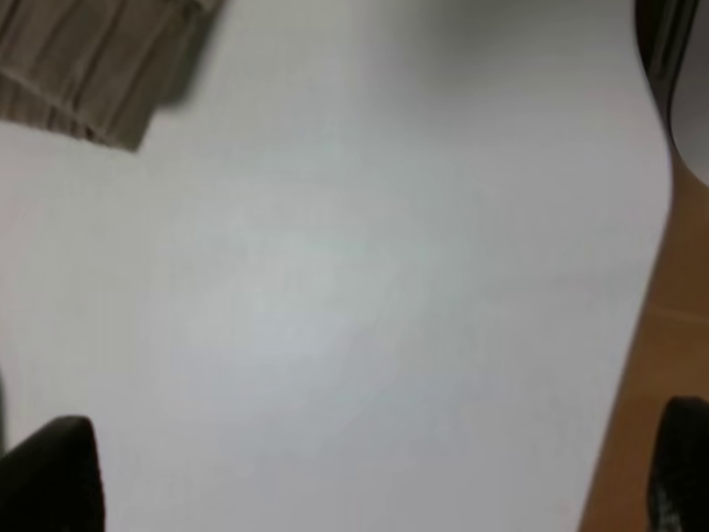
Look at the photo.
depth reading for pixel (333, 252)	244 millimeters
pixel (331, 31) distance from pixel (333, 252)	65 millimeters
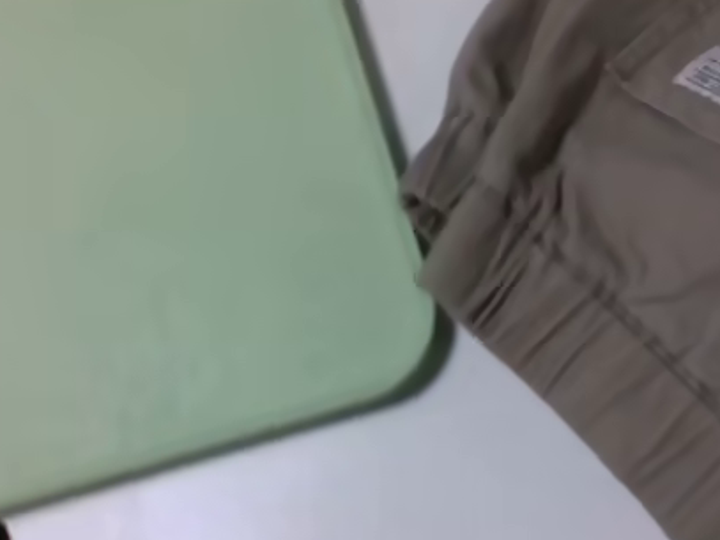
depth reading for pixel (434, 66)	435 millimeters
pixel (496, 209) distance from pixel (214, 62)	146 millimeters
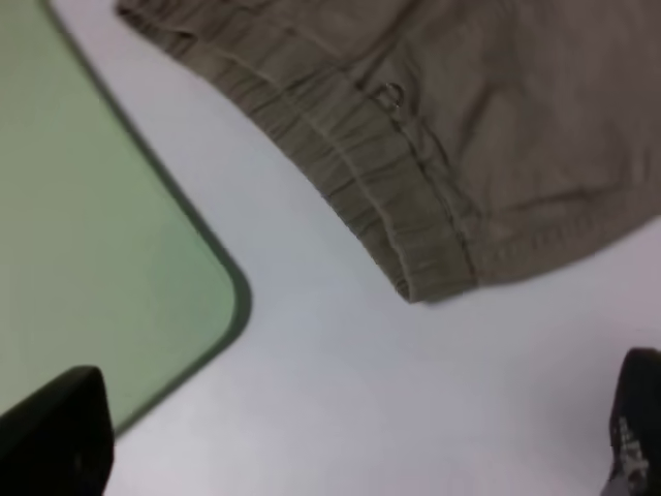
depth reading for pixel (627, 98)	402 millimeters
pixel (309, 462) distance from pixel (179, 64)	297 millimeters
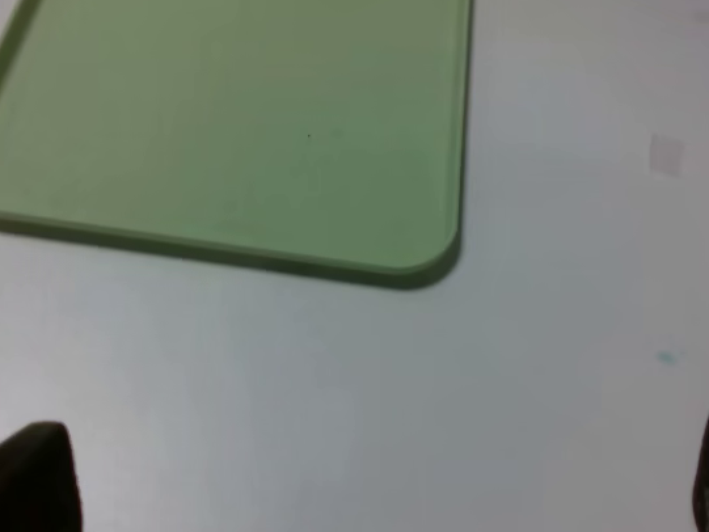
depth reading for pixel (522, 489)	359 millimeters
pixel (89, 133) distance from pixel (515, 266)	243 millimeters
